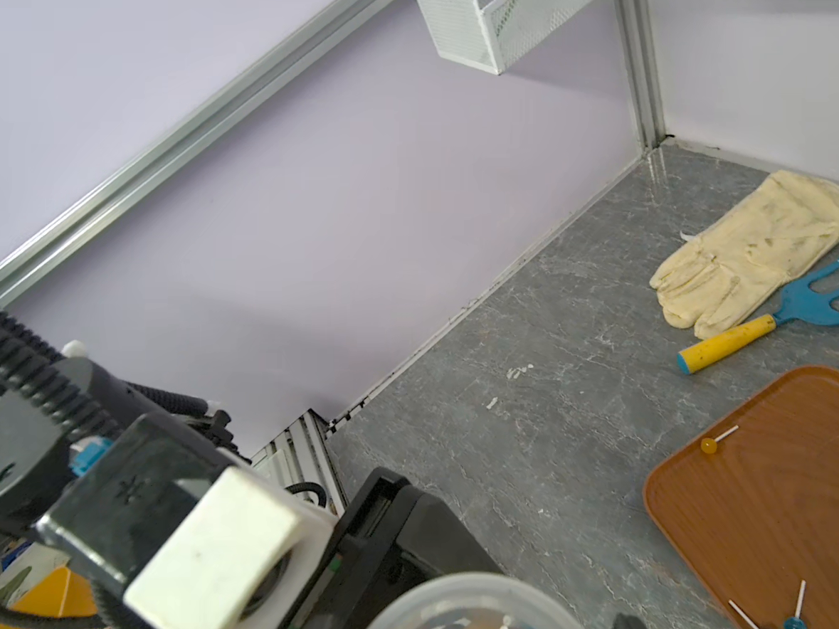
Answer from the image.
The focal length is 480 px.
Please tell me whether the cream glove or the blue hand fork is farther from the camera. cream glove
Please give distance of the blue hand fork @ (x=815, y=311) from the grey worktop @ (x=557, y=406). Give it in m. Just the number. 0.284
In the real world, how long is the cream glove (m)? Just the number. 0.250
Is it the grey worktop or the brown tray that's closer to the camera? brown tray
